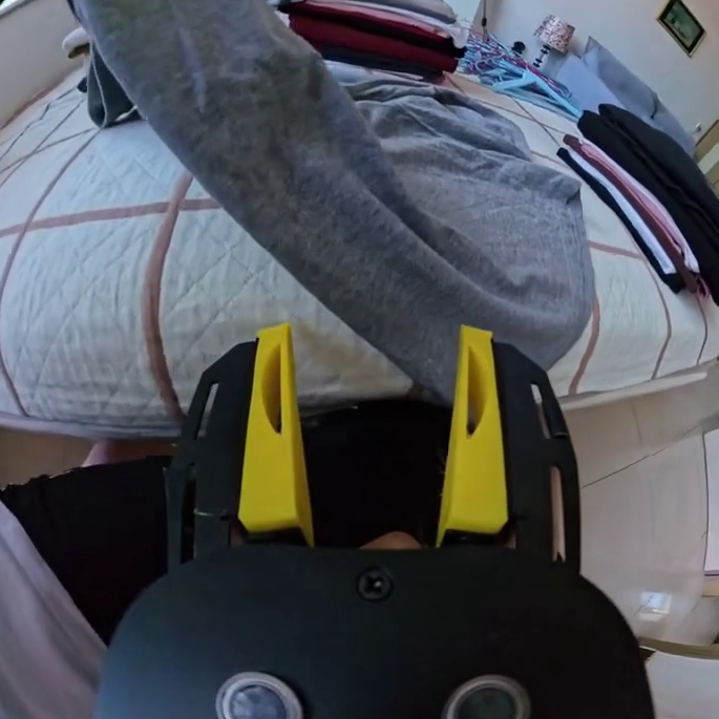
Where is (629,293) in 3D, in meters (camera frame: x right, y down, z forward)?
(0.289, -0.074, 0.231)

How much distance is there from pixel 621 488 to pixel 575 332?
1.014 meters

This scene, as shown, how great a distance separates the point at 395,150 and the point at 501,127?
176mm

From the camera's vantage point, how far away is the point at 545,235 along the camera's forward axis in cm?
21.9

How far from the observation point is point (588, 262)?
22.5 cm

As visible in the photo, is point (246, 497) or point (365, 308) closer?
point (246, 497)

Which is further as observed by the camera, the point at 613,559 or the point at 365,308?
the point at 613,559

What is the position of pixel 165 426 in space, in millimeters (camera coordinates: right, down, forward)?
(-147, 49, 194)

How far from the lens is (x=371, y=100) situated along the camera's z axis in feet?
0.824

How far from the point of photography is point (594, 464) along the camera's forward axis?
0.739 metres

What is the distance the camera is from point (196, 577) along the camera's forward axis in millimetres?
44

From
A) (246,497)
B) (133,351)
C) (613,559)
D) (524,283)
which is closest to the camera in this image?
(246,497)

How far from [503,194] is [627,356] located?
218 millimetres

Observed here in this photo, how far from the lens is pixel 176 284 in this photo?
0.510ft

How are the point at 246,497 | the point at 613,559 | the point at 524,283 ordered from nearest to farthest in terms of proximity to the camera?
the point at 246,497, the point at 524,283, the point at 613,559

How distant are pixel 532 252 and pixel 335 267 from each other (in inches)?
6.39

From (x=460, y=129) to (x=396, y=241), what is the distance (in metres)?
0.202

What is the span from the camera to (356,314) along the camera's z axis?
17.1cm

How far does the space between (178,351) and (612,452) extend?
47.58 inches

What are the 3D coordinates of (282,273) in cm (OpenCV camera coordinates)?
(-4.5, -5.0, 16.6)

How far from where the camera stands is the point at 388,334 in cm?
17.6

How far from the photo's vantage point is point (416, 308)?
6.87 inches

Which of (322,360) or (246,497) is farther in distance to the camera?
(322,360)
